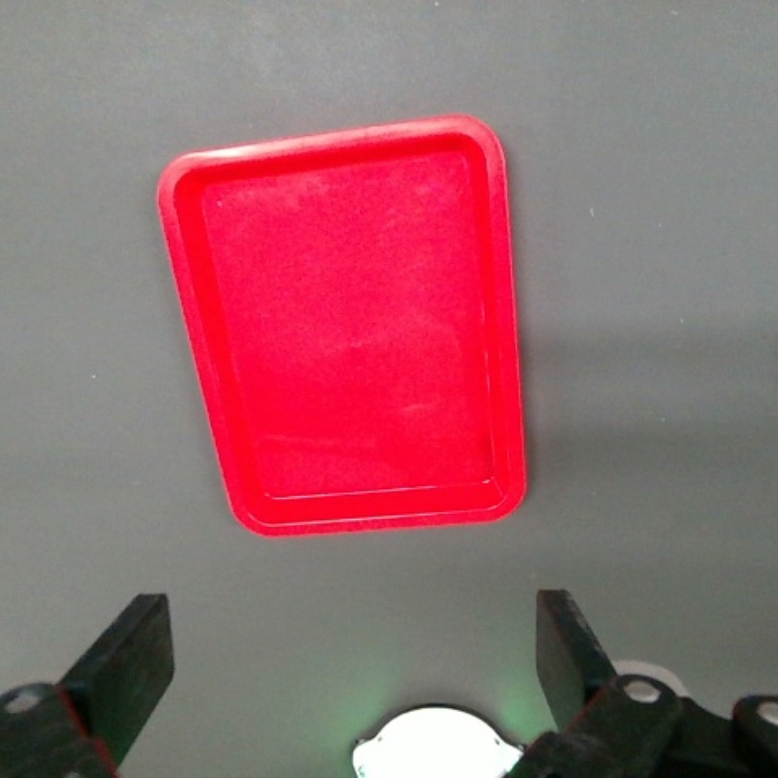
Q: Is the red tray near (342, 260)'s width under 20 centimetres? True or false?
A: False.
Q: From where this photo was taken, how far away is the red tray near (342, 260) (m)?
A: 0.511 metres.
